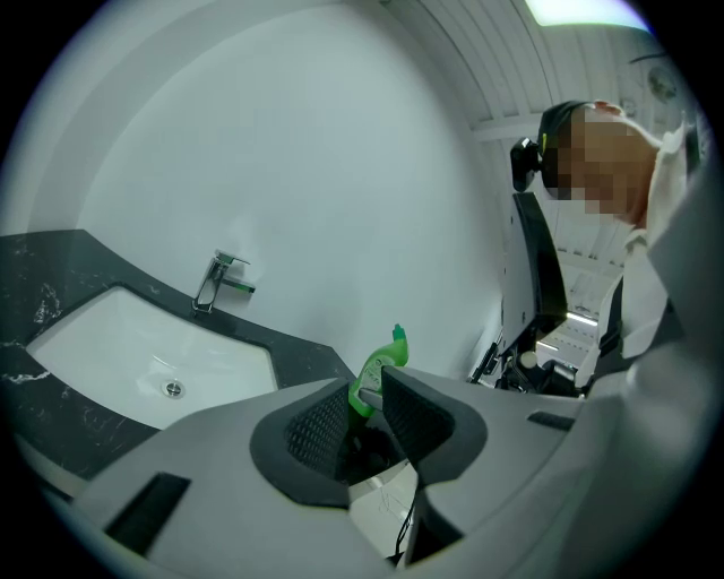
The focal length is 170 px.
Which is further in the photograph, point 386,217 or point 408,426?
point 386,217

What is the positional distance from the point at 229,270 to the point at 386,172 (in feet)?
2.300

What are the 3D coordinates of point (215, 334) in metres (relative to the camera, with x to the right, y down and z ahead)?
(-0.373, 0.119, 0.344)

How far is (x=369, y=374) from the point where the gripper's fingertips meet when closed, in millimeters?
320

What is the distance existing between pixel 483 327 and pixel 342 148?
2.875 meters

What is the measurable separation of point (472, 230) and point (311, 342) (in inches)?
56.76

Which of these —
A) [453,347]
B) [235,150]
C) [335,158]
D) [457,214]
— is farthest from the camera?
[453,347]

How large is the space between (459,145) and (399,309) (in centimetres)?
122.6

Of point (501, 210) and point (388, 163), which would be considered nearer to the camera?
point (388, 163)

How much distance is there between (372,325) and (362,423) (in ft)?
1.695

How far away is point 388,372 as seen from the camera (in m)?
0.101

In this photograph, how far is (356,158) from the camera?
22.09 inches

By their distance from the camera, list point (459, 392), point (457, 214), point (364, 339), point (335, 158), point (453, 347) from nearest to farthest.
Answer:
point (459, 392), point (335, 158), point (364, 339), point (457, 214), point (453, 347)

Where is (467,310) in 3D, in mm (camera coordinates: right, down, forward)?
(1080, 243, 1612)

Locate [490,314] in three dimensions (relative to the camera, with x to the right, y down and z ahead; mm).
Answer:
(2054, 454, 2391)

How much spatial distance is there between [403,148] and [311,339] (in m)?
0.948

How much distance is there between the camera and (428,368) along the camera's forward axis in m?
1.405

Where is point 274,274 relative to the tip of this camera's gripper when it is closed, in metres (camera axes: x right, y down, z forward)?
(-0.297, -0.095, 0.407)

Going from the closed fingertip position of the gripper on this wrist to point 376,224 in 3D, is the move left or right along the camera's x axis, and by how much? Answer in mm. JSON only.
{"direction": "right", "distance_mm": 44}

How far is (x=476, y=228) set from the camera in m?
1.301

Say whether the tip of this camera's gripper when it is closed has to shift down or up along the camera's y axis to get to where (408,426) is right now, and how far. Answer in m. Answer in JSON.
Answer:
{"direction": "down", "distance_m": 0.025}

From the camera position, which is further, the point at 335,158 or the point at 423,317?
the point at 423,317

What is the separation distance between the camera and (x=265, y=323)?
1.744ft

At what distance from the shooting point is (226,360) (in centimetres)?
30.1

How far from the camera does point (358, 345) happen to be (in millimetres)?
811

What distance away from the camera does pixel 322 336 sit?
2.234 feet

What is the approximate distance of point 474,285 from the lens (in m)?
1.560
